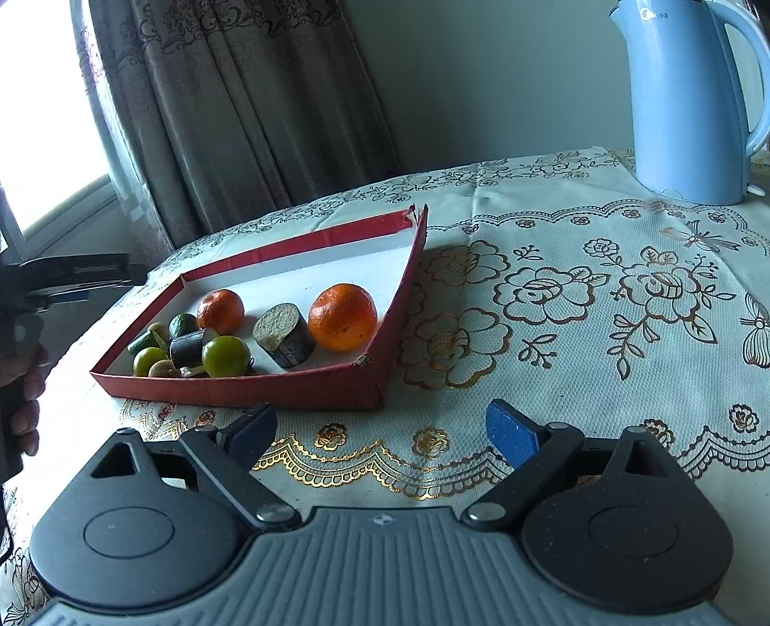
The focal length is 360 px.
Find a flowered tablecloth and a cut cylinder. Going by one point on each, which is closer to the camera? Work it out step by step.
Flowered tablecloth: at (578, 313), depth ~ 19.1 cm
Cut cylinder: at (284, 335), depth ~ 21.8 cm
Comparison: 19.1 < 21.8
Closer to the camera: flowered tablecloth
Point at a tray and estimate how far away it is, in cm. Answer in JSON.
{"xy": [241, 383], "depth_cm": 18.9}
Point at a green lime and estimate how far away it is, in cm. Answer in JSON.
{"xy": [225, 355], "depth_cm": 22.7}
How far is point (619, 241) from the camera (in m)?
0.238
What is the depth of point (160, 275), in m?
0.599
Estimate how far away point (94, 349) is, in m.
0.428
